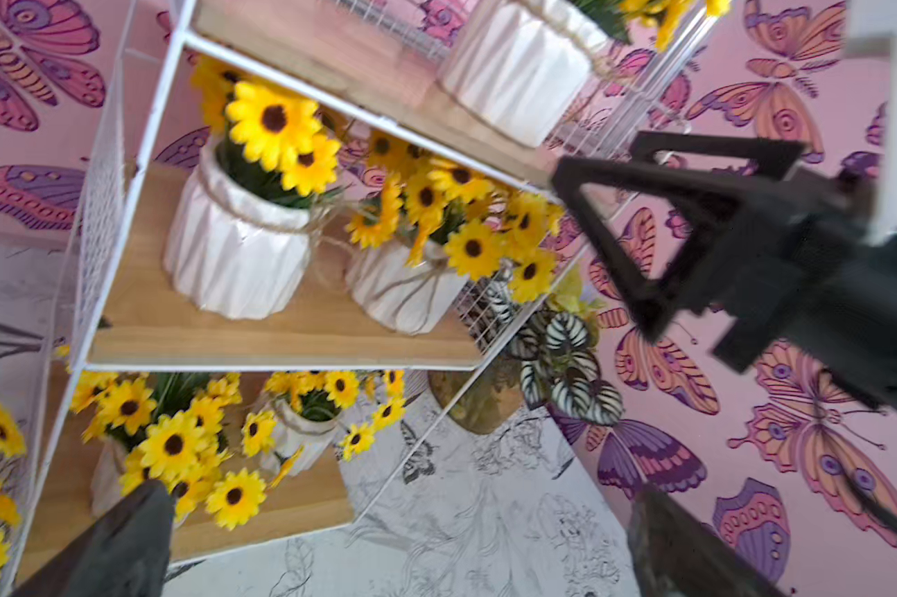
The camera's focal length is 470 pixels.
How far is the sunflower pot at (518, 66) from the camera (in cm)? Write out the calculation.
Actual size ~ 8.3 cm
Edge pixels: (468, 21), (575, 95)
Size in the image = sqrt((575 - 468)**2 + (95 - 21)**2) = 130 px
Depth = focal length * actual size / size in the image = 470 * 8.3 / 130 = 30.0 cm
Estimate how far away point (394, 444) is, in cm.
61.4
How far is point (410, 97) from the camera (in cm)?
22.8
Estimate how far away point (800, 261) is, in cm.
15.3
